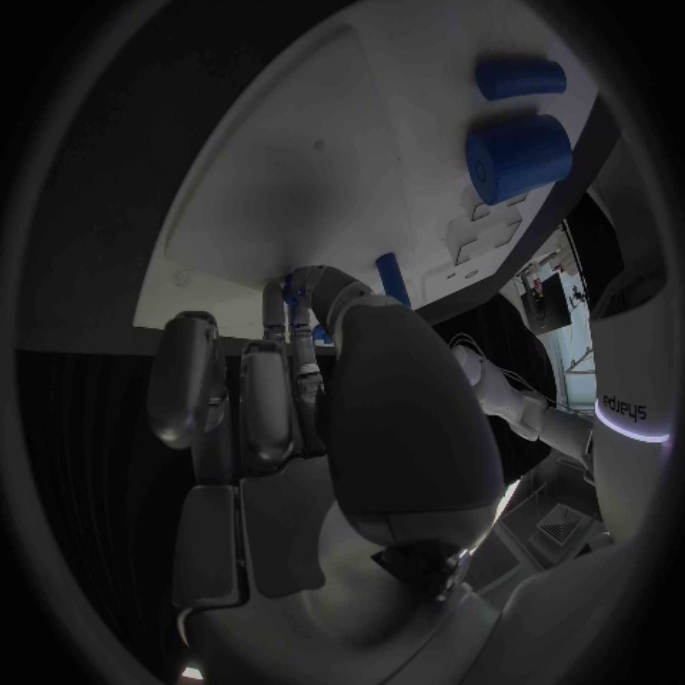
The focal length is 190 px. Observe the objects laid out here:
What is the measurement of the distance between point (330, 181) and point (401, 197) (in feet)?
0.141

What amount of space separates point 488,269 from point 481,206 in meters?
0.225

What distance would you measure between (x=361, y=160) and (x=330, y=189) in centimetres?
1.7

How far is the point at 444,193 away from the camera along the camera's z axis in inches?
4.16

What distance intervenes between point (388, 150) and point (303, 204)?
0.138 ft

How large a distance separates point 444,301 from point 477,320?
102.6 centimetres

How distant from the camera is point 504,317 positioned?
3.607ft

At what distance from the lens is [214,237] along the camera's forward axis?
7.3 cm

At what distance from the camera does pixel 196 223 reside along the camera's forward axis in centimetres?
6.2

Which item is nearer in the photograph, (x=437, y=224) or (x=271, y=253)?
(x=271, y=253)

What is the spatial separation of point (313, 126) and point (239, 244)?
2.27 inches

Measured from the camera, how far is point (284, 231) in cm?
8.9

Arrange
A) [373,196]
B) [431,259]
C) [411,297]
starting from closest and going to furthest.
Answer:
[373,196]
[431,259]
[411,297]

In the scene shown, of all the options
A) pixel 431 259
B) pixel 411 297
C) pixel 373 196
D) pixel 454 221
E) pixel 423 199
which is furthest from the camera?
pixel 411 297

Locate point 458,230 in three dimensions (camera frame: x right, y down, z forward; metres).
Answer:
(0.102, -0.075, 0.132)

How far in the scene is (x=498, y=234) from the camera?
0.130m

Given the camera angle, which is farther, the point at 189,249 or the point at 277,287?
the point at 277,287

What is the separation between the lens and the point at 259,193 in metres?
0.064

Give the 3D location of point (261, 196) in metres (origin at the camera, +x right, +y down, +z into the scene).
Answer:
(-0.031, -0.047, 0.066)

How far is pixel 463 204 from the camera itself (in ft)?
0.379

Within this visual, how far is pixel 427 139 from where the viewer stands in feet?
0.225

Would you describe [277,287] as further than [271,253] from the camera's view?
Yes

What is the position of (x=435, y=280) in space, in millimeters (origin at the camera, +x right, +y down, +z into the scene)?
(132, -66, 234)
